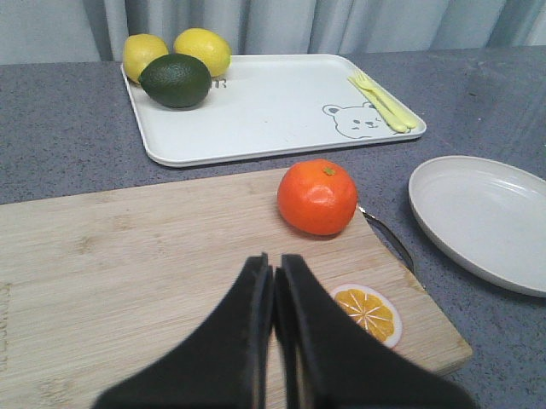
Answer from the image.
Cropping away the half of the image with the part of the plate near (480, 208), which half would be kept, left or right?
left
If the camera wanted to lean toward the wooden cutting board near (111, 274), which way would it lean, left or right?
left
